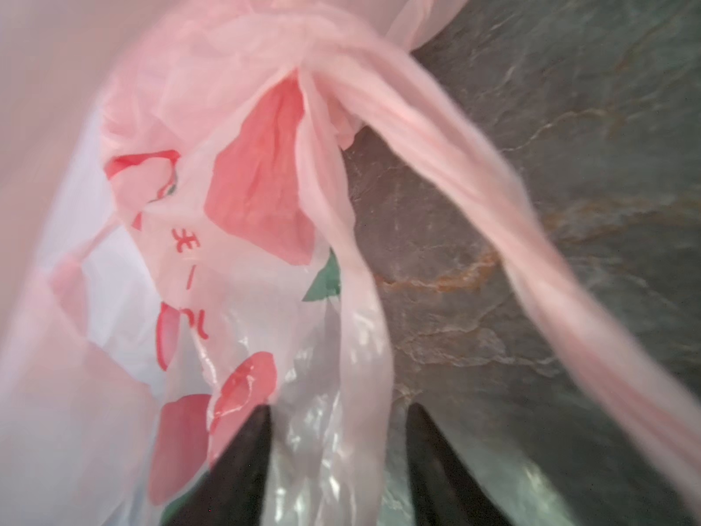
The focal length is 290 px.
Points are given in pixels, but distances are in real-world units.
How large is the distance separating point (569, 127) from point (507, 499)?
10.9 centimetres

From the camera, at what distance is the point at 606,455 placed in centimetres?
8.1

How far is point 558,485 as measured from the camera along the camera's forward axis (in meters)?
0.089

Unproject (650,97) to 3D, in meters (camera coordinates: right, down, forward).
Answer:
(0.074, -0.039, 0.076)

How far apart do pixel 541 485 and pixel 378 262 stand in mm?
93

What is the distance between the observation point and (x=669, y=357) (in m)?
0.073

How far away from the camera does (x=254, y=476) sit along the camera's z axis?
76 mm

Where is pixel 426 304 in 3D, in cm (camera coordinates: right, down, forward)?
(3.1, 1.6, 12.4)

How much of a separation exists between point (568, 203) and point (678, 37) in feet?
0.132

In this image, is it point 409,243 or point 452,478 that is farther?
point 409,243

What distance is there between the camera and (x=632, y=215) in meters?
0.078

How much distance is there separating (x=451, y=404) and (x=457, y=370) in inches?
0.51

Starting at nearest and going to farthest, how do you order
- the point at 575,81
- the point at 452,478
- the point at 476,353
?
the point at 452,478 → the point at 575,81 → the point at 476,353

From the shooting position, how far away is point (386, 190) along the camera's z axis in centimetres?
13.9

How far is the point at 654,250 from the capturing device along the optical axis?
0.245ft

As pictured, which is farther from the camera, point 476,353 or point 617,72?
point 476,353

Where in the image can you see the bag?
(363, 364)

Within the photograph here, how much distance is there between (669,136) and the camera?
0.073 m
